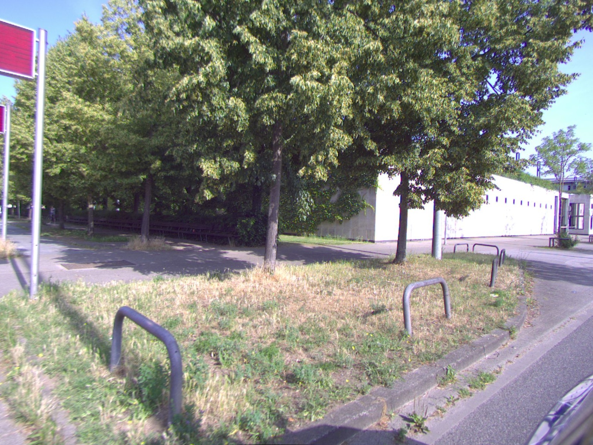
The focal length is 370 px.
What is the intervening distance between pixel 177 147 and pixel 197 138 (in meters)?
0.59

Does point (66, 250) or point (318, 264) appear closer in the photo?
point (318, 264)

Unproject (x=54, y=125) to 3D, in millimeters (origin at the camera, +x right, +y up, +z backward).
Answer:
(-10605, 4076, -15460)

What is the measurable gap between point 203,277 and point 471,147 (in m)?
7.01

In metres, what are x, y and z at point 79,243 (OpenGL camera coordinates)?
(-8.23, -0.77, -13.49)

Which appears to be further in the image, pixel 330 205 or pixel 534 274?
pixel 330 205

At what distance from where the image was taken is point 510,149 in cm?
1008

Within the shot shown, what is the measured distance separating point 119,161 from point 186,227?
7.95 m

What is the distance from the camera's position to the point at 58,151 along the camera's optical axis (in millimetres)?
15055

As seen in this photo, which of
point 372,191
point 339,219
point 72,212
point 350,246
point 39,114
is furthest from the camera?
point 72,212

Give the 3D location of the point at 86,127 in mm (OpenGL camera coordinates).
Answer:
(-5995, 2615, -10127)

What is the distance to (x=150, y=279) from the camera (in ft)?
22.7

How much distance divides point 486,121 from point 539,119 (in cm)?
214

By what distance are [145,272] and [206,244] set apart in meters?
6.17

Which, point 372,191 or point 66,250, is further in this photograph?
point 372,191

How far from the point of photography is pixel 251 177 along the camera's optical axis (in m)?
7.19

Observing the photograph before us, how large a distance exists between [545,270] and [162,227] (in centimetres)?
1797

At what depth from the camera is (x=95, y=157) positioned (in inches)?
418

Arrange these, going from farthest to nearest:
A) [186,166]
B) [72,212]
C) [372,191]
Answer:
[72,212] > [372,191] > [186,166]

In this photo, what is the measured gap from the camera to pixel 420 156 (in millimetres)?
9041

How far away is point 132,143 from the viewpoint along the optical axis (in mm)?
10497

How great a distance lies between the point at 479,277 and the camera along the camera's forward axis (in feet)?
28.9

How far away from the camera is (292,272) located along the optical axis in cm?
861
